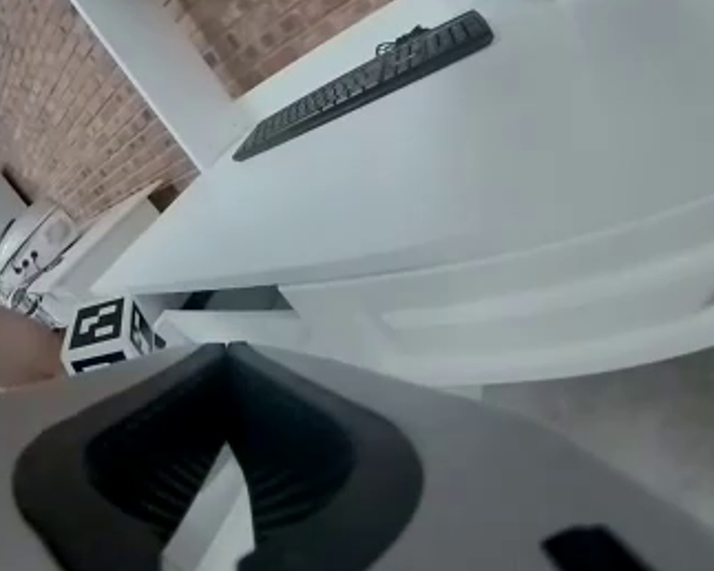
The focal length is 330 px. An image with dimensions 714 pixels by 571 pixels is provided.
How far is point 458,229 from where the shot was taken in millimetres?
206

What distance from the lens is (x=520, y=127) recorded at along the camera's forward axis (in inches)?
9.22

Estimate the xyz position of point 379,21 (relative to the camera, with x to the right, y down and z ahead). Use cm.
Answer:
(8.1, -49.3, 54.7)

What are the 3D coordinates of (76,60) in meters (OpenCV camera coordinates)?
(-0.962, -0.770, 0.727)

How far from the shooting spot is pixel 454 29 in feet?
1.266

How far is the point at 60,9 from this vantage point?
1.860ft

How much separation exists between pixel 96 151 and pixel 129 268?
44.88 inches

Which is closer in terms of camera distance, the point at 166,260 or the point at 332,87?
the point at 166,260

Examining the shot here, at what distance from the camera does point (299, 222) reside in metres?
0.297

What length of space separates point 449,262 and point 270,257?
0.144m

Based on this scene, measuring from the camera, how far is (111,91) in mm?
825

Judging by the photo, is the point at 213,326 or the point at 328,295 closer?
the point at 328,295

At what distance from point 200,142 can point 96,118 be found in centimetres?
78.8

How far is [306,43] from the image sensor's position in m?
0.656

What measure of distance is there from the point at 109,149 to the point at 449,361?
1.438 meters

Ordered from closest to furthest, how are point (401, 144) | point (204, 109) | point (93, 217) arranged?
1. point (401, 144)
2. point (204, 109)
3. point (93, 217)

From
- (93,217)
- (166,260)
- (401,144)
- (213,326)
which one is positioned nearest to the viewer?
(401,144)

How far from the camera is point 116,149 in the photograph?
40.96 inches

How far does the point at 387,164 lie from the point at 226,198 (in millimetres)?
258

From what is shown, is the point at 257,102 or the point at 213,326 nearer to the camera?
the point at 213,326

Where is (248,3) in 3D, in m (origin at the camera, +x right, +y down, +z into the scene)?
(-0.208, -0.652, 0.583)

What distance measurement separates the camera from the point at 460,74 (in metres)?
0.338

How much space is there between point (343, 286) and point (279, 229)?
0.329 ft
